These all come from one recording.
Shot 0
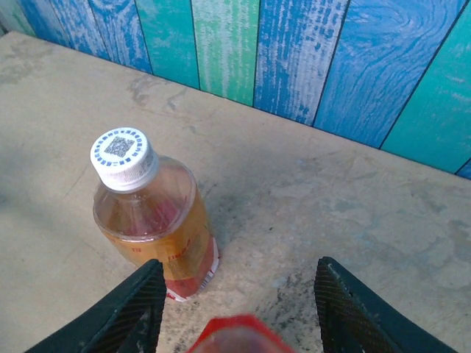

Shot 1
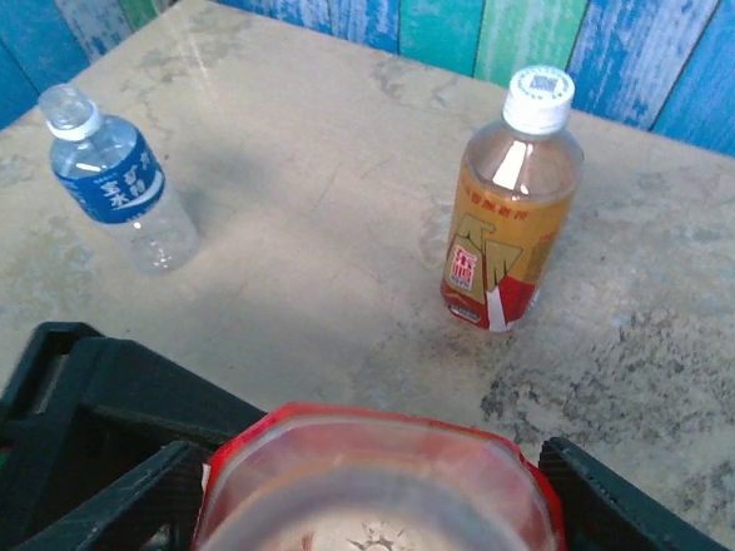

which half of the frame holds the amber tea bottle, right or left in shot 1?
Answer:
right
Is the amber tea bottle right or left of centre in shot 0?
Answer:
left
